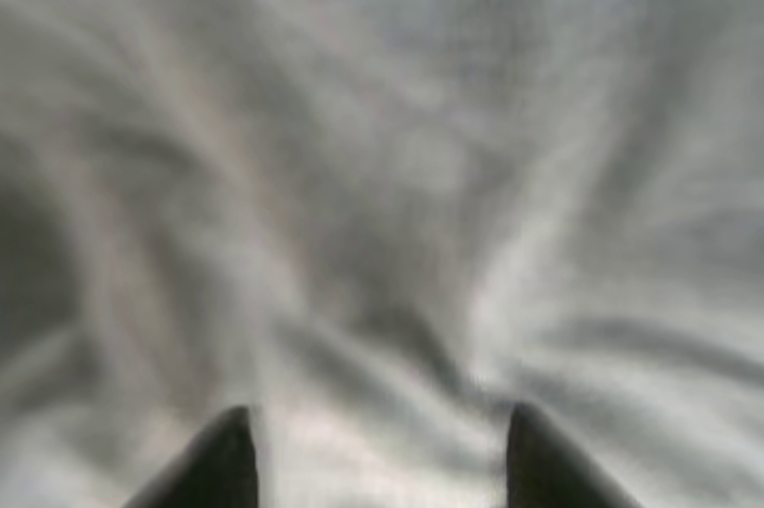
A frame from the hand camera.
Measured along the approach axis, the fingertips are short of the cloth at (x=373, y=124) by 2cm.
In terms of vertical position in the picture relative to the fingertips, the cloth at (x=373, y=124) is further up.
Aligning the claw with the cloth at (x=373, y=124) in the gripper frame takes 0cm left and 4cm up.
